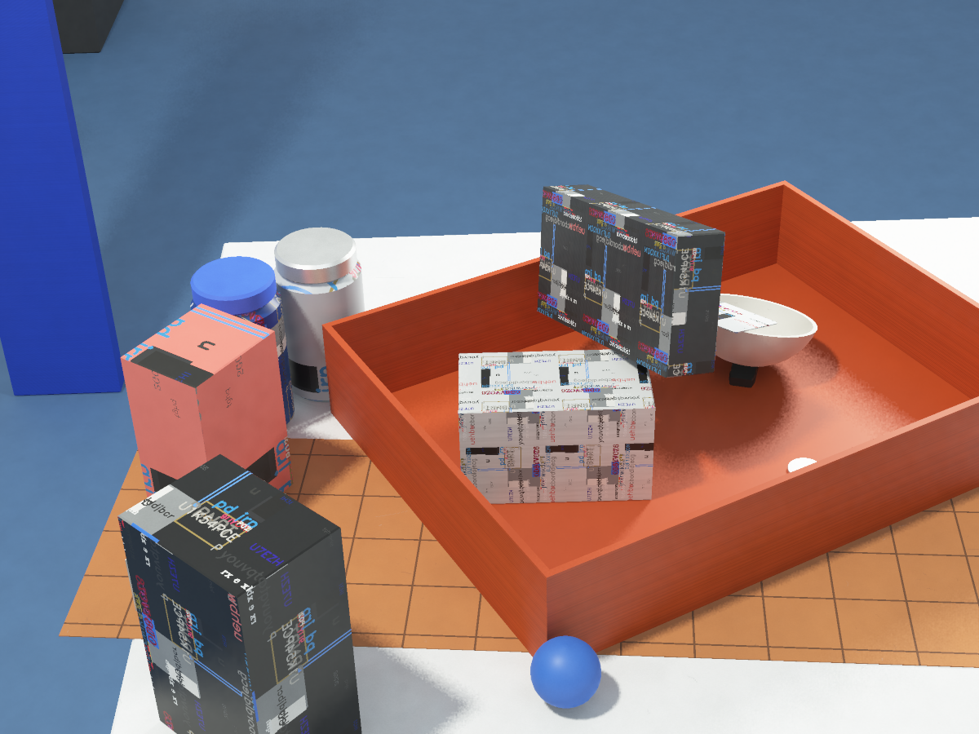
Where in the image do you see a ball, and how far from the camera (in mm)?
(565, 672), 856 mm

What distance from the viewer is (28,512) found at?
2.209 meters

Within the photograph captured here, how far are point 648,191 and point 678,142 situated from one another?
0.217 meters

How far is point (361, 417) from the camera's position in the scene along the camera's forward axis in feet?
3.479

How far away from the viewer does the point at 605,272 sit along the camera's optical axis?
1028mm

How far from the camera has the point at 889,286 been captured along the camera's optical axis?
1.150 m

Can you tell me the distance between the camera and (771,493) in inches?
36.32

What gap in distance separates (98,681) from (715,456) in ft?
3.708

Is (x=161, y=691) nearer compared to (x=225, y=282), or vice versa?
(x=161, y=691)

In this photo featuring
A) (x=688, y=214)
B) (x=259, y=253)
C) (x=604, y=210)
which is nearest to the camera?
(x=604, y=210)

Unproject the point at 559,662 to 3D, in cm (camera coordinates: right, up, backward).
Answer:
(3.8, -16.2, -85.8)

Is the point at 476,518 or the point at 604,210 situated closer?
the point at 476,518

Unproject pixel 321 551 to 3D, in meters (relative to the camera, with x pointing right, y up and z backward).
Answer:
(-0.084, -0.092, -0.777)

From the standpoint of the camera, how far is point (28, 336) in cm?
238.1

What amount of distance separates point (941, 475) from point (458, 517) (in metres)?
0.314

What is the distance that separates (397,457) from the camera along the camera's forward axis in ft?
3.343

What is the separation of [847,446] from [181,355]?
45.0 cm

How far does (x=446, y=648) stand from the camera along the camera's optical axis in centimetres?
92.0
